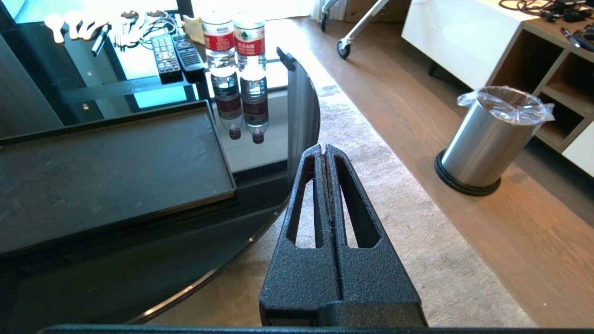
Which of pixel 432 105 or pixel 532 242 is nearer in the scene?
pixel 532 242

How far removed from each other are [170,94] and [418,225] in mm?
803

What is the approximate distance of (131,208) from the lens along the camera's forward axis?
438 mm

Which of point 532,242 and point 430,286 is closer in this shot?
point 430,286

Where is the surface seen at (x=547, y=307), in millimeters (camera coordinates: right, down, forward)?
(673, 354, 809)

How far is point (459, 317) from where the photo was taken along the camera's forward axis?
78.2 cm

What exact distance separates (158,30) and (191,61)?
0.784 feet

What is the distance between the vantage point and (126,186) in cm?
46.3

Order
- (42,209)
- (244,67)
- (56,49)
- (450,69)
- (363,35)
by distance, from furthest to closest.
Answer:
(363,35) > (450,69) > (56,49) > (244,67) > (42,209)

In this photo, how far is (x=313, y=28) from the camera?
1.96 meters

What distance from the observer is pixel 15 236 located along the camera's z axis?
1.313 ft

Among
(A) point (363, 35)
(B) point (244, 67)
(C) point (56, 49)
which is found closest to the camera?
(B) point (244, 67)

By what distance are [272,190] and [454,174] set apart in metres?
0.85

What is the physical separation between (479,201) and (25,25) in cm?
147.1

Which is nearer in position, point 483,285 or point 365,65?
point 483,285

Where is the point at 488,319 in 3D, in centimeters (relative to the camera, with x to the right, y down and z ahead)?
(49.9, 37.3, 78.1)

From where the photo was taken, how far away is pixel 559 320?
0.79 m

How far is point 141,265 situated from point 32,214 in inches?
7.32

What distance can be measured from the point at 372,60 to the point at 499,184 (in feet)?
3.20

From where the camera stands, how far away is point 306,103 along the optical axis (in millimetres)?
629

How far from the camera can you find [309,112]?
606mm

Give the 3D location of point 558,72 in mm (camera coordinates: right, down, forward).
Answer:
(881, -348, 1007)

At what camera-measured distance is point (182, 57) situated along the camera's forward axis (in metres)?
0.72
